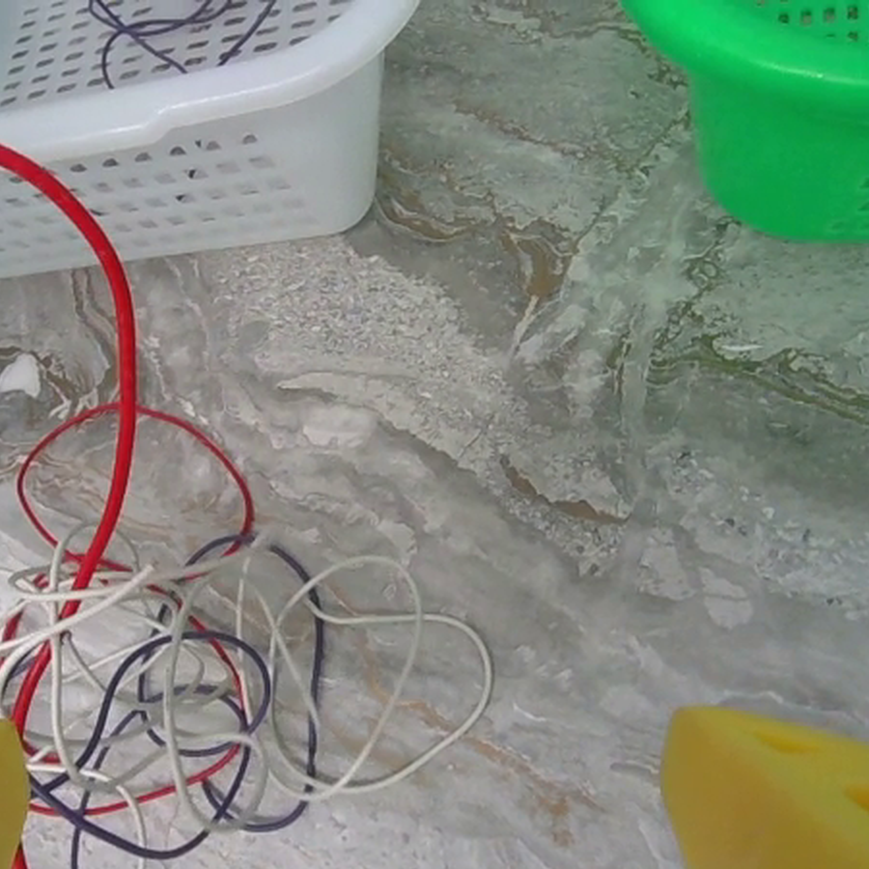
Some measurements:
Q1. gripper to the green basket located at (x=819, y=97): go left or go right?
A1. Relative to my fingers, the green basket located at (x=819, y=97) is on my right.

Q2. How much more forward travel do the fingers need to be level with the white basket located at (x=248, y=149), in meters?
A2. In the pointing direction, the distance still to close between the jaws and the white basket located at (x=248, y=149) is 0.150 meters.

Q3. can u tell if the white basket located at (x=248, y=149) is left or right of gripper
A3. The white basket located at (x=248, y=149) is positioned to the gripper's left.

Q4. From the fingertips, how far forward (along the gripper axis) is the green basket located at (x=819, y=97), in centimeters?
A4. Measured along the approach axis, the fingertips are short of the green basket located at (x=819, y=97) by 8.7 centimeters.

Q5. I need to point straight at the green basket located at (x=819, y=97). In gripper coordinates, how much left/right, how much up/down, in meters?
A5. To line the gripper up with the green basket located at (x=819, y=97) in its own frame, it should move 0.091 meters right and 0.074 meters up.

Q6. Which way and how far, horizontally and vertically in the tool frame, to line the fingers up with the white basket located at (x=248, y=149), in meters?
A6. To center the white basket located at (x=248, y=149) on the tool axis, the gripper moves 0.024 meters left and 0.062 meters up.

